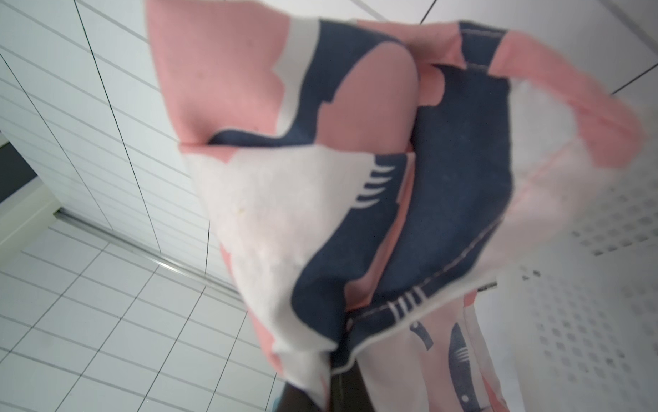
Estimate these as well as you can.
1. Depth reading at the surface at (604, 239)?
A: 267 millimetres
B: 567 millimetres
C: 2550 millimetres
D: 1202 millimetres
A
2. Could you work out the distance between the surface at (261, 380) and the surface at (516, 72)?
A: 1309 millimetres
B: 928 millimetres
B
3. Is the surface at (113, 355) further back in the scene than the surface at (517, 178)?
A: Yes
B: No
A
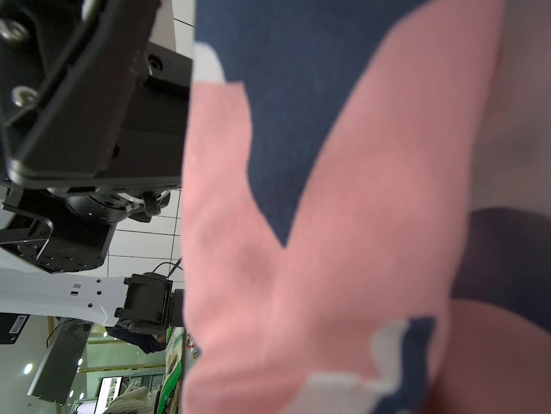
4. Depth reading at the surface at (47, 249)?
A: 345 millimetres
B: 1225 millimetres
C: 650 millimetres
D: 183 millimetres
D
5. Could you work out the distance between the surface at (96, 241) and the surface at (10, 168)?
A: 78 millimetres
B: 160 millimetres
B
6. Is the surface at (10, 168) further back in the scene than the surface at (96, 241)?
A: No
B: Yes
A
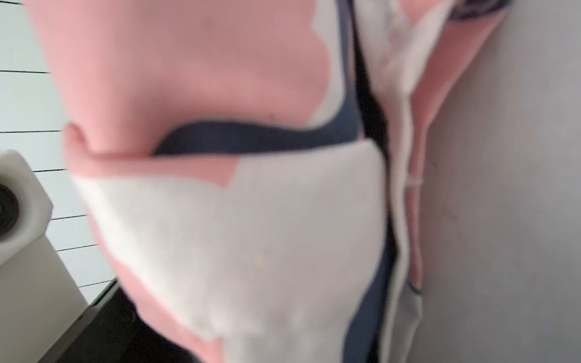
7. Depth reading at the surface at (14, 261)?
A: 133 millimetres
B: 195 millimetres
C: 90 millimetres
A
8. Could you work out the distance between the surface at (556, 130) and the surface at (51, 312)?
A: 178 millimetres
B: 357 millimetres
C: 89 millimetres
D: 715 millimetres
A
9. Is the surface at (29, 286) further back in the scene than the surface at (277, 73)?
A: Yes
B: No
A
